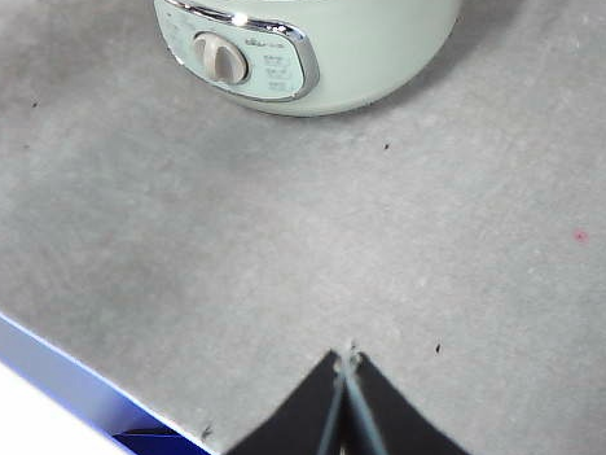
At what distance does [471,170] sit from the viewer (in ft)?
1.438

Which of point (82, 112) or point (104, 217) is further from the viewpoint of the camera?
point (82, 112)

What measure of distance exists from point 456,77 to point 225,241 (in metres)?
0.229

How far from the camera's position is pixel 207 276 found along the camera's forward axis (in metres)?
0.431

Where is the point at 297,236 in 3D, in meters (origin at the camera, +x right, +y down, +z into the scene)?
(-0.004, 0.007, 0.435)

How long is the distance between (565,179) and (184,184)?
0.290 m

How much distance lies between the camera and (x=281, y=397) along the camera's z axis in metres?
0.386

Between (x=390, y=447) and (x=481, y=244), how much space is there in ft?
1.142

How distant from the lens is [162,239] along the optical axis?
44.9 cm

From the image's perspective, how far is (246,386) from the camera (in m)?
0.392

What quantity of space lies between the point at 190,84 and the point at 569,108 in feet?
1.014

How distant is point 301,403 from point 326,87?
0.348 metres

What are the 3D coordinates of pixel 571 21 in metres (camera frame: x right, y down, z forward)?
(0.226, -0.173, 0.483)

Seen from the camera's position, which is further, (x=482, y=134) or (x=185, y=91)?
(x=185, y=91)

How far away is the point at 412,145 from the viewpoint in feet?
1.490

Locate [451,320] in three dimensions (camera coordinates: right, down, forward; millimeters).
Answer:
(102, 64, 391)

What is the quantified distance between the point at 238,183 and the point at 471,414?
0.241 meters

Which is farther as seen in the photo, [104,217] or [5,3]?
[5,3]

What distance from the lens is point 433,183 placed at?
0.438m

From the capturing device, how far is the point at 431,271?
16.09 inches

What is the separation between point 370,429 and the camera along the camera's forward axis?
91mm

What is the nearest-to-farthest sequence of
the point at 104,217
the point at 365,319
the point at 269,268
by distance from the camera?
the point at 365,319 → the point at 269,268 → the point at 104,217

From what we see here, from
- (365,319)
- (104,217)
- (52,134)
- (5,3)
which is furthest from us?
(5,3)
